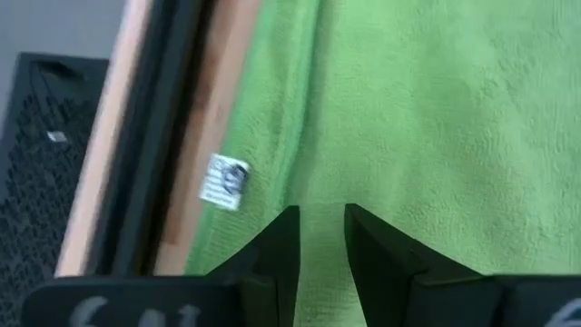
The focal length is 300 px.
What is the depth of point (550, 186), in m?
0.12
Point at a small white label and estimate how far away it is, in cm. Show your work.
Position in the image: (223, 182)
Opposite edges: (217, 204), (232, 158)
Span in pixels = sqrt((232 - 217)**2 + (204 - 158)**2) = 48 px
Real span ~ 2.1 cm
Distance from the camera = focal length * real span / span in pixels = 300 * 2.1 / 48 = 13.1 cm
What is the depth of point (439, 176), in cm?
12.3
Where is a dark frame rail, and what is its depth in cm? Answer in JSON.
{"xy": [155, 136], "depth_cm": 12.5}
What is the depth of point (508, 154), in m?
0.12
